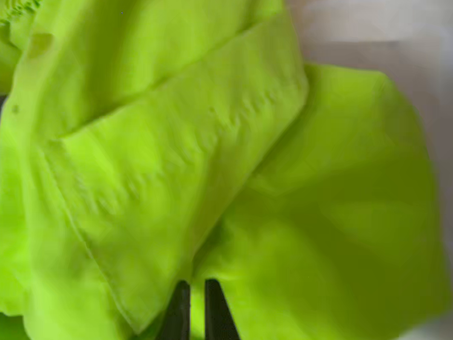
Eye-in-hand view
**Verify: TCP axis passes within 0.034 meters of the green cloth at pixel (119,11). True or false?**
false

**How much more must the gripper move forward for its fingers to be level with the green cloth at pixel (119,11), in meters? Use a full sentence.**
The gripper's remaining advance to be level with the green cloth at pixel (119,11) is 0.060 meters.

